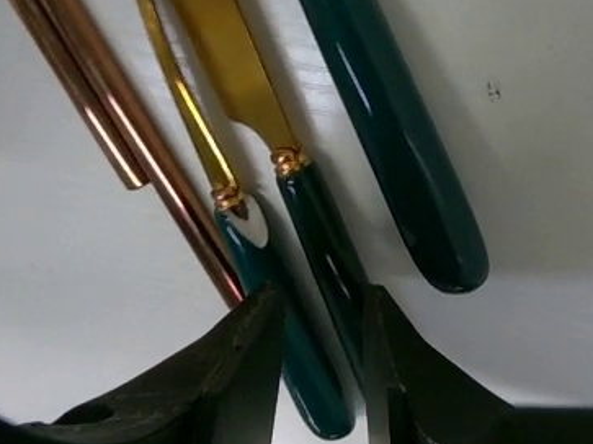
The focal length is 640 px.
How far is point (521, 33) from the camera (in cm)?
11.5
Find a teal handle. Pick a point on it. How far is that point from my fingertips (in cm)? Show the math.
Where the fingertips would meet: at (320, 298), depth ≈ 14.9 cm
Teal handle: at (384, 105), depth ≈ 12.0 cm
Forward = object depth − fingertip depth = 12.0 − 14.9 = -2.9 cm
Right of the fingertips ≈ 1.3 cm
Down from the fingertips ≈ -4.0 cm
Total distance = √(forward² + right² + down²) = √((-2.9)² + 1.3² + (-4.0)²) = 5.1 cm
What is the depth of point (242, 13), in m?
0.124
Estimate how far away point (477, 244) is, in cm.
13.3
